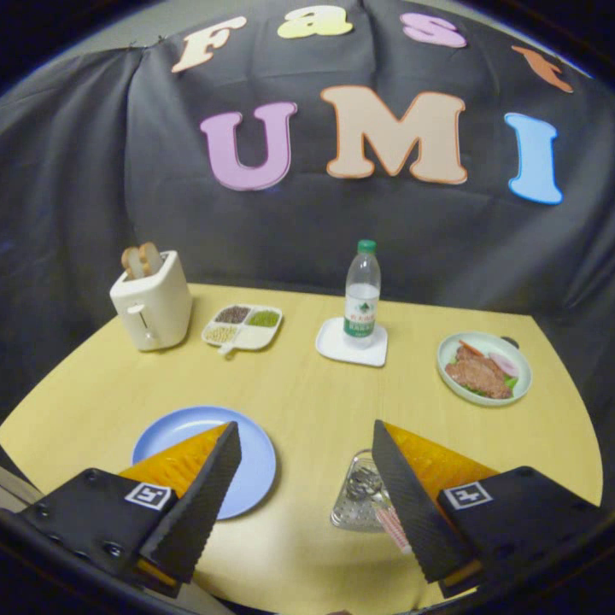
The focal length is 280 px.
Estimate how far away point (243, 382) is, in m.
0.467
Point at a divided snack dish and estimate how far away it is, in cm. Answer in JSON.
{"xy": [243, 327], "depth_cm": 59.3}
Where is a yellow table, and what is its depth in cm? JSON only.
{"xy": [318, 402], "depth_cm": 42.7}
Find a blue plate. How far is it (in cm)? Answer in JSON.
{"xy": [254, 465], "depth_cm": 31.4}
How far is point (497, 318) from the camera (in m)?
0.616
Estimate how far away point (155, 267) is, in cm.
53.7
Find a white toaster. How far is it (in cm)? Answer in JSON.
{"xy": [152, 302], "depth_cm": 47.6}
